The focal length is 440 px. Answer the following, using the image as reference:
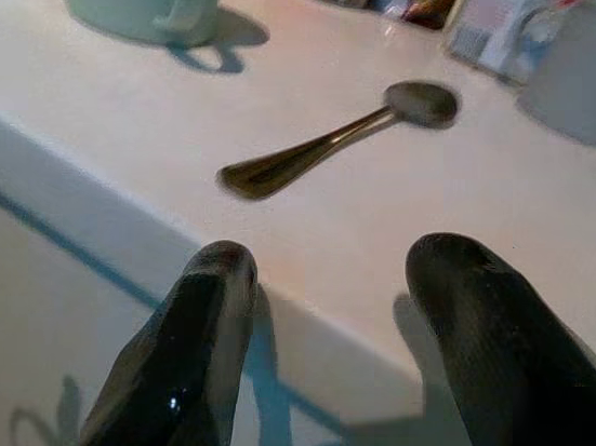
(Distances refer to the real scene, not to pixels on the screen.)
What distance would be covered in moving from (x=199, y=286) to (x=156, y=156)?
0.287 ft

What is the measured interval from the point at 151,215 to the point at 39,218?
0.178ft

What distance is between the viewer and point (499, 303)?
0.229 feet

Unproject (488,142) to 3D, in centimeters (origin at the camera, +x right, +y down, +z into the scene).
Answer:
(11.6, -4.9, 26.4)

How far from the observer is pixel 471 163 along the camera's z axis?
0.755 ft

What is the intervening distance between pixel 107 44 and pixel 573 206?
0.821ft

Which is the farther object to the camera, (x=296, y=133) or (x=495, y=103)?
(x=495, y=103)

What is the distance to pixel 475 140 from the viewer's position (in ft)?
0.847

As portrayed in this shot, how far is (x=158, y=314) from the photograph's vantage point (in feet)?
0.241

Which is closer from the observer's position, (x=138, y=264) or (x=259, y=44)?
(x=138, y=264)

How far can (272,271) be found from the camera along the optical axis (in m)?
0.125

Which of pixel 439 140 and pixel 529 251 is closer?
pixel 529 251

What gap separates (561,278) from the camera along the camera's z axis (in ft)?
0.556

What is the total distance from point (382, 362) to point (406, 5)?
46.4 cm

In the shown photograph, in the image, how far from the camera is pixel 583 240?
0.658ft

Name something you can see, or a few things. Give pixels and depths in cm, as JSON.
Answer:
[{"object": "spoon", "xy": [332, 138], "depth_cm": 19.8}]

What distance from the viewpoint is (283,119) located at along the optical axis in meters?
0.204

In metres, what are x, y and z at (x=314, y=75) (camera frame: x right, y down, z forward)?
(0.010, -0.089, 0.262)
